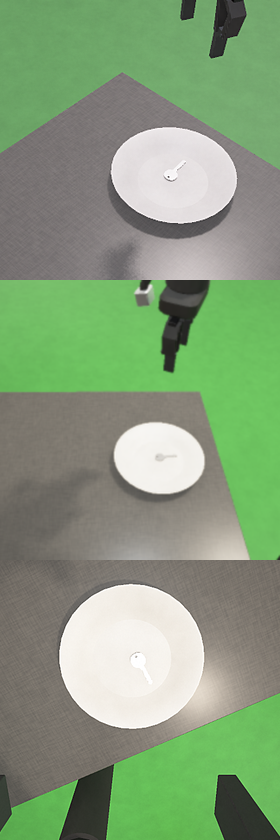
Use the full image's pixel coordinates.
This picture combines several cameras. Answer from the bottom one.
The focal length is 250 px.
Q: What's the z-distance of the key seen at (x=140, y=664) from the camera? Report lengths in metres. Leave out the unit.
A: 0.379
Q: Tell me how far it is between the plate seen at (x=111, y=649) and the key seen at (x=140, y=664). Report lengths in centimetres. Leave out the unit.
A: 4.9
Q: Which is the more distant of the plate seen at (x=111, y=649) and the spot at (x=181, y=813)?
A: spot at (x=181, y=813)
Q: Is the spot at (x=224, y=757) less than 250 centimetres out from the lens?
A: Yes.
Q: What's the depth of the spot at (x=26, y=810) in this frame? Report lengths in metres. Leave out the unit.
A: 1.247
